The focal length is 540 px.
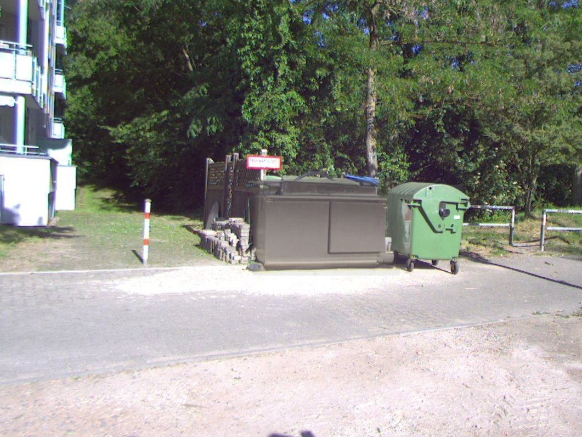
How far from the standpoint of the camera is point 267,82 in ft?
41.8

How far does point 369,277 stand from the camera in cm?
805

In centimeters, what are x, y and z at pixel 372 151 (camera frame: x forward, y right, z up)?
(1423, 217, 172)

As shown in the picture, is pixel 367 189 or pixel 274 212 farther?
pixel 367 189

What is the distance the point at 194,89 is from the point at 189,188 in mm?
5592

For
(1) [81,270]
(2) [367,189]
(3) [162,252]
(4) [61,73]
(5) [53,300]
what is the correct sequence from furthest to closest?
(4) [61,73] > (2) [367,189] > (3) [162,252] > (1) [81,270] > (5) [53,300]

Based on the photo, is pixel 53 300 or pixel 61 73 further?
pixel 61 73

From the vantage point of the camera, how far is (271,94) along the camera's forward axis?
12.6m

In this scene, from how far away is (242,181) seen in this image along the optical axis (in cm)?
982

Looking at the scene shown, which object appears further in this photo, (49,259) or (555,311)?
(49,259)

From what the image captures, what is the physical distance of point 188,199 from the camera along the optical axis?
74.4 feet

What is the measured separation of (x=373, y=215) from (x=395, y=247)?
87cm

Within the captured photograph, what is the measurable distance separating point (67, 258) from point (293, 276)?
342 cm

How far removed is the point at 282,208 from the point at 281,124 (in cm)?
516

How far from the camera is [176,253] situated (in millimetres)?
9447

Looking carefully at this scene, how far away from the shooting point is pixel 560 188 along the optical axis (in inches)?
857

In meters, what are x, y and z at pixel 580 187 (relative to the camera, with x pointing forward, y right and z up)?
(23.63, 13.34, 1.36)

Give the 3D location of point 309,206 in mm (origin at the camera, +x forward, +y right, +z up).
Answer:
(8876, 323, 197)

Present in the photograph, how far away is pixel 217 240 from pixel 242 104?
5.01 m

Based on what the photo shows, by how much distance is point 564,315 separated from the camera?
6187mm

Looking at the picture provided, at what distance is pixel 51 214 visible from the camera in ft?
58.9

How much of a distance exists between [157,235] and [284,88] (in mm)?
4334

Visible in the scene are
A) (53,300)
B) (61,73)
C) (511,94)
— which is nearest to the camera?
(53,300)
